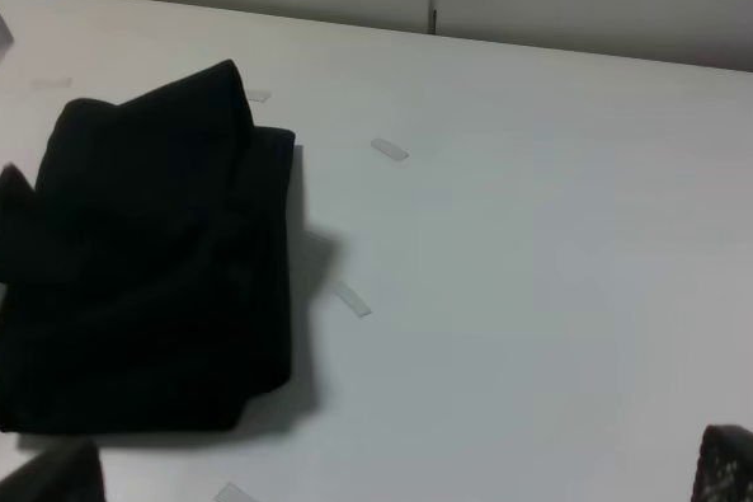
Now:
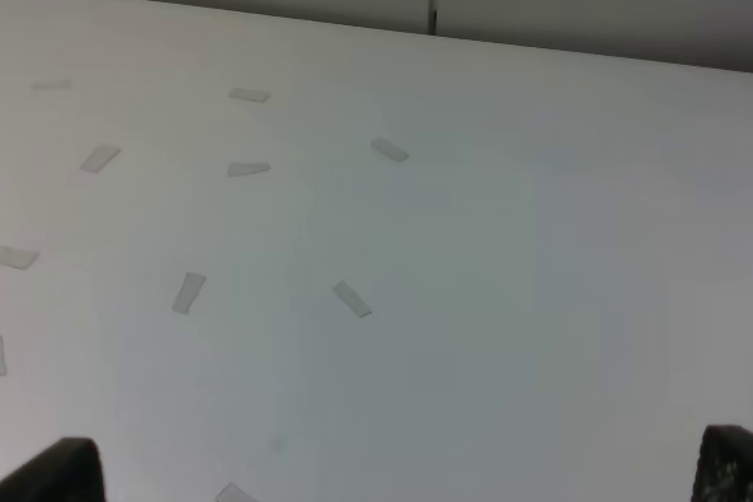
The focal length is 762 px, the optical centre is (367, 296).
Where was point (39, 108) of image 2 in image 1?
[40, 107]
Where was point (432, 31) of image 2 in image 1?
[432, 30]
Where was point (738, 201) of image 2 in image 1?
[739, 201]
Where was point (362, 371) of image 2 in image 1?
[362, 371]
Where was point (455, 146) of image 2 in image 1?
[455, 146]
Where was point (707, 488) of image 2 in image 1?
on the gripper
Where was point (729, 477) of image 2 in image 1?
on the gripper
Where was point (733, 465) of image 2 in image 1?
on the gripper
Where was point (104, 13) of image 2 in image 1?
[105, 12]
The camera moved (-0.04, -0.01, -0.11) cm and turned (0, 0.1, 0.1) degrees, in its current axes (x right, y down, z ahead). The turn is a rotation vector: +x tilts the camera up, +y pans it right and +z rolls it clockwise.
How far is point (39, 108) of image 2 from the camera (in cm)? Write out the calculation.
Match in image 1: (40, 107)
Lens distortion: small
Without the rotation = (40, 107) rotated by (0, -0.1, -0.1) degrees = (38, 107)
Parallax in x = 38 - 39 = -1 px, too small to triangulate
Depth by eye ≈ 59.8 cm
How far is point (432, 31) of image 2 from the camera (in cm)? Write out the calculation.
Match in image 1: (432, 30)
Lens distortion: small
Without the rotation = (432, 30) rotated by (0, -0.1, -0.1) degrees = (430, 30)
Parallax in x = 430 - 432 = -2 px, too small to triangulate
Depth by eye ≈ 67.4 cm
